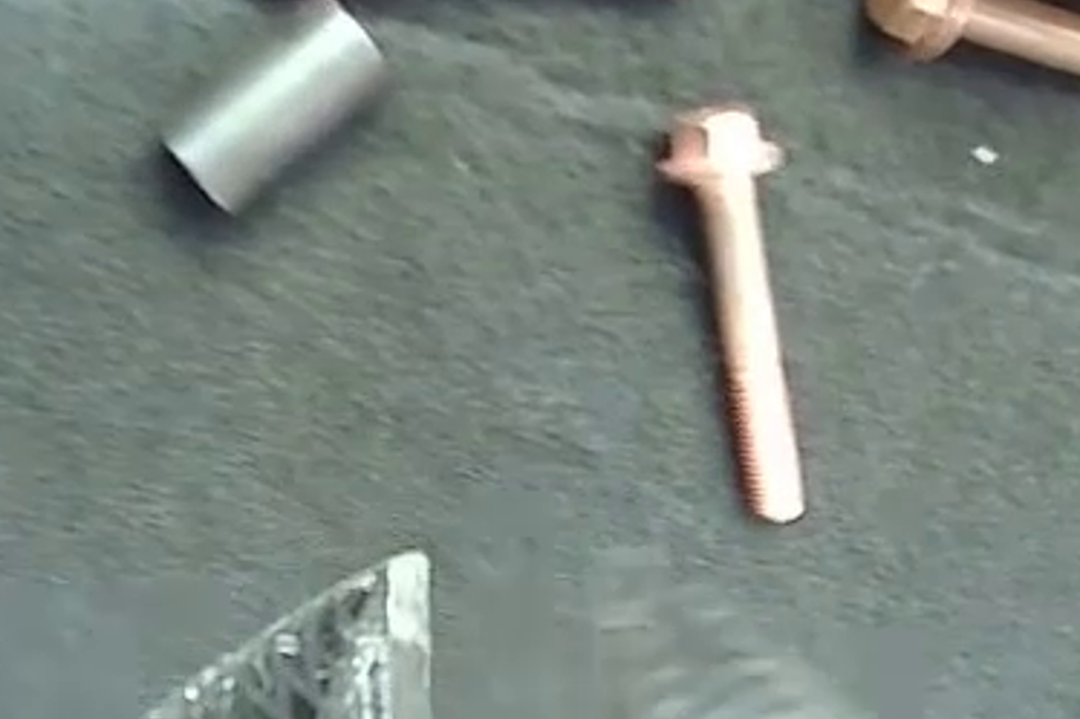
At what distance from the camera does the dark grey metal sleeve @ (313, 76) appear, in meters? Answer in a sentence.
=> From the viewpoint of this photo, the dark grey metal sleeve @ (313, 76) is 0.190 m away.
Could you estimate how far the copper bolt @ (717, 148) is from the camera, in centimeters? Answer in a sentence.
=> Looking through the camera, the copper bolt @ (717, 148) is about 20.8 cm away.
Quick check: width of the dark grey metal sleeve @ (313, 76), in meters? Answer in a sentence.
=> To fit around the dark grey metal sleeve @ (313, 76), the fingers should spread 0.016 m.
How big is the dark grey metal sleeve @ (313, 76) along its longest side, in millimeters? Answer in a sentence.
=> The object referred to as the dark grey metal sleeve @ (313, 76) is roughly 33 mm long.
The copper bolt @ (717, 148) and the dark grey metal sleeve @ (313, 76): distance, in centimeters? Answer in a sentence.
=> Going straight from the copper bolt @ (717, 148) to the dark grey metal sleeve @ (313, 76) covers 6.4 cm.
